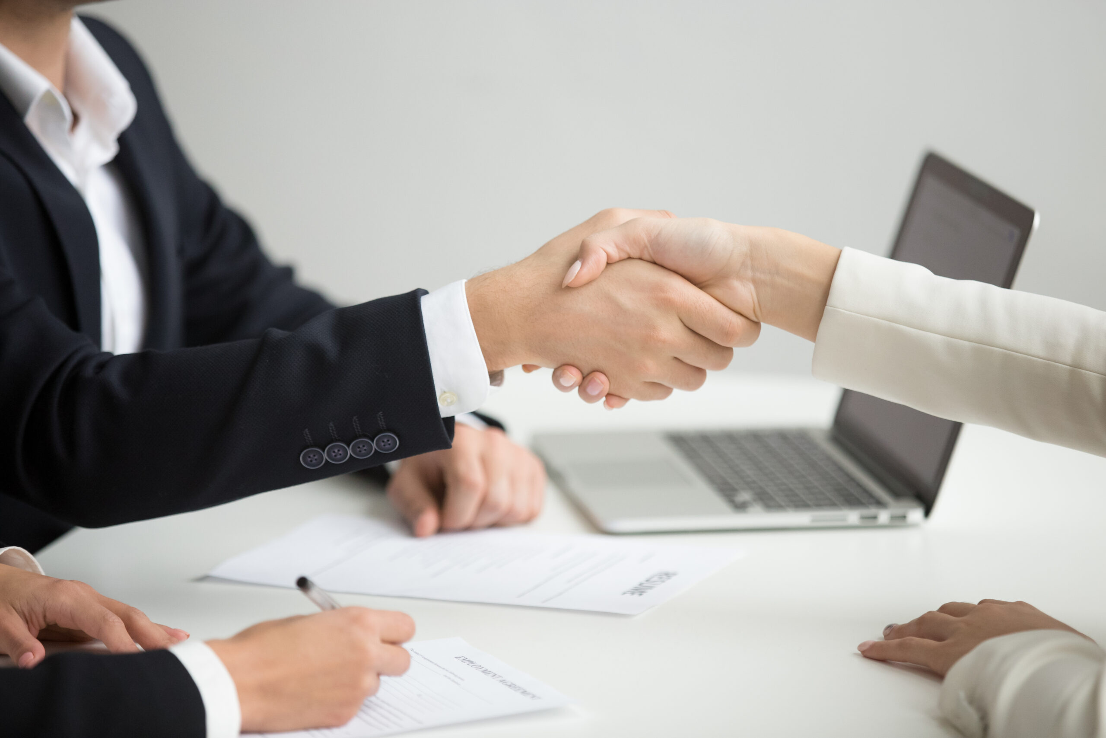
[request] how long the laptop in real life
Measure in inches. Number only.
[reply] 14.7
[request] Depth of the white shirt cuff near 453,351 from the viewer in inches? Number only.
[reply] 35.4
[request] The laptop near 808,463 from the white shirt cuff near 453,351, distance in inches? Number only.
[reply] 13.5
